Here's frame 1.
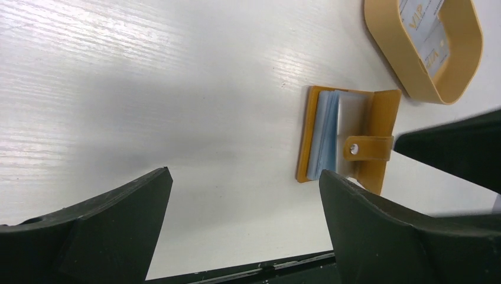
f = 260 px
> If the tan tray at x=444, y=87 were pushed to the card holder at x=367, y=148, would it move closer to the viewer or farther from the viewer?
closer
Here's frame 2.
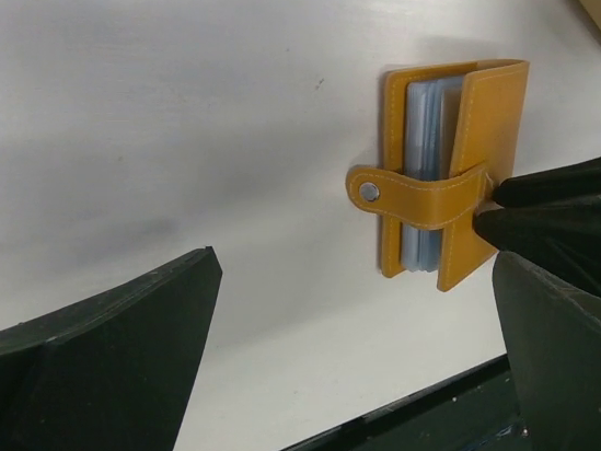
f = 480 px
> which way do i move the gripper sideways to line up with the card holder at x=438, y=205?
right
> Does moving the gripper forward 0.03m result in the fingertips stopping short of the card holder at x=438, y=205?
Yes
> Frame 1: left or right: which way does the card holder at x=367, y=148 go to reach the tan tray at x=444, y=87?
right
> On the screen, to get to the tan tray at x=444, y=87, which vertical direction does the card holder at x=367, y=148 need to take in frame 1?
up
